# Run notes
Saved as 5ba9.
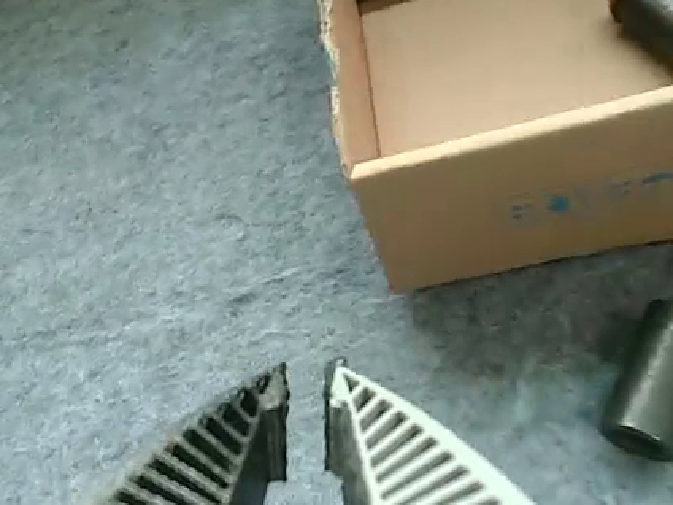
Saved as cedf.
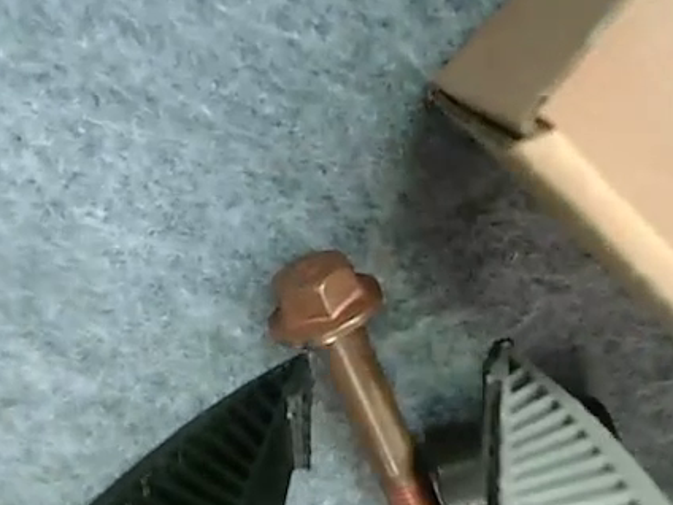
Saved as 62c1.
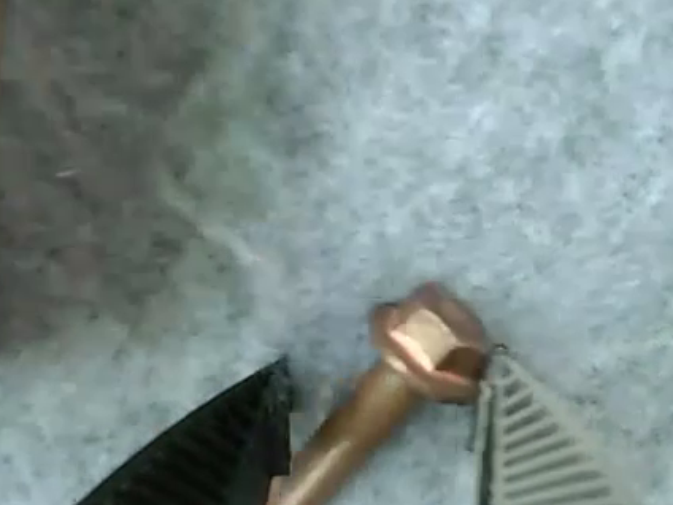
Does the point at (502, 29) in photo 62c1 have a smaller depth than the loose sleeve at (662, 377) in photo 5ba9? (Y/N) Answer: Y.
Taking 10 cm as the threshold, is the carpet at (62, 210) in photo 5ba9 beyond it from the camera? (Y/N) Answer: Y.
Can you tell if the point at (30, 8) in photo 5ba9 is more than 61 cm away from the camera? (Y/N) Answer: N.
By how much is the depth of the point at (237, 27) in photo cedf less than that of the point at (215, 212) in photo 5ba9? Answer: 12.9 cm.
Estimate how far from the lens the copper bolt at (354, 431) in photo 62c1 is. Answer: Around 11.9 cm.
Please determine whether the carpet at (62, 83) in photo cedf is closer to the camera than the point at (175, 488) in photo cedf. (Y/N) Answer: N.
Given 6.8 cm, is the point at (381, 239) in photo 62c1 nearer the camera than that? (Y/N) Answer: N.
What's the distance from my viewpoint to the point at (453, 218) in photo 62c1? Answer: Around 11.1 cm.
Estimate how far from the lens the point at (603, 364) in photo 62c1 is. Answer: Around 12.4 cm.
